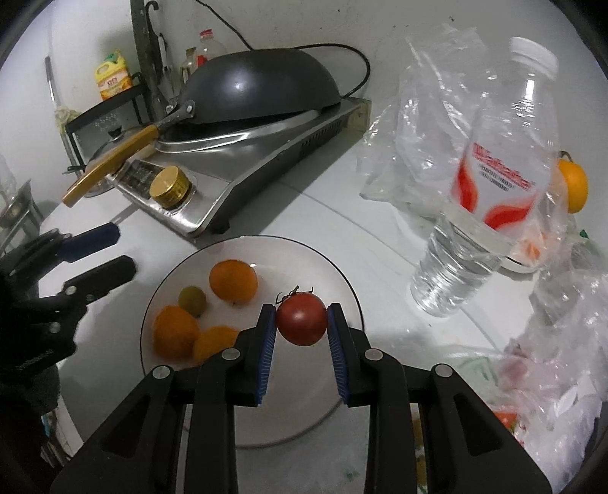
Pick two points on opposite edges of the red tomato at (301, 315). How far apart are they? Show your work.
Physical size ≈ 2.9 cm
Opposite edges: (297, 345), (305, 291)
Size in pixels = sqrt((305 - 297)^2 + (345 - 291)^2) = 55 px
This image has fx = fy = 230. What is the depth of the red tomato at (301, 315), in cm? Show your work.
Depth = focal length * physical size / size in pixels = 230 * 2.9 / 55 = 12.1 cm
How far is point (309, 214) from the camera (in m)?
0.280
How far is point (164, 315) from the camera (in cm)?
14.4
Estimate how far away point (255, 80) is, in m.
0.258
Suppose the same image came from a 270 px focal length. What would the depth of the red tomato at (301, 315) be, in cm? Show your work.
Depth = focal length * physical size / size in pixels = 270 * 2.9 / 55 = 14.2 cm
